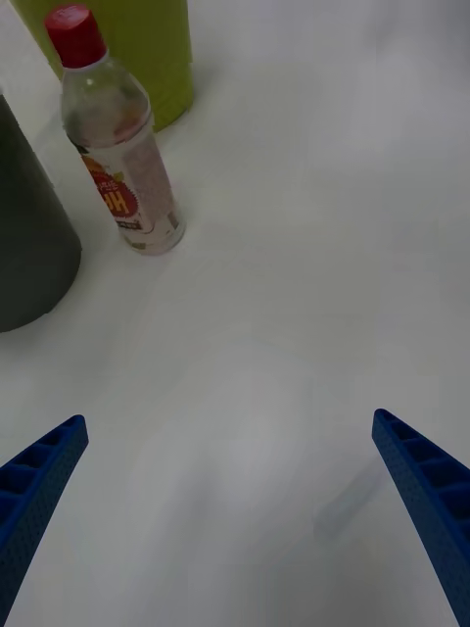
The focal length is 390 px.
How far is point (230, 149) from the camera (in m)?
0.461
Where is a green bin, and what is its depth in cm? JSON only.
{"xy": [137, 49], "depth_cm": 39.1}
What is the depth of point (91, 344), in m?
0.370
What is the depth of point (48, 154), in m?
0.486
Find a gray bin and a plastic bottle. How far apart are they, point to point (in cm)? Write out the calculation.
Gray bin: at (27, 240), depth ~ 32.0 cm
Plastic bottle: at (117, 142), depth ~ 28.1 cm
Offset in the image plane ~ 10.8 cm
Depth offset = 32.0 - 28.1 = 3.9 cm
Straight-line distance = sqrt(offset in the image plane**2 + depth offset**2) = sqrt(10.8**2 + 3.9**2) = 11.5 cm
